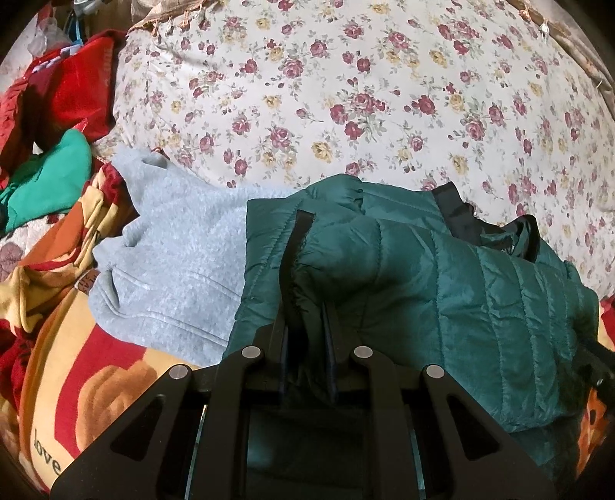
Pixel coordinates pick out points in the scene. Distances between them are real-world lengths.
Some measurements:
how far away is the point at (331,384) from the point at (220,320) -> Straight line: 13.2 cm.
how far away is the point at (321,190) from the point at (387,236) -> Straight line: 8.0 cm.
how far away is the point at (404,290) from the point at (263,119) -> Straight line: 26.9 cm.
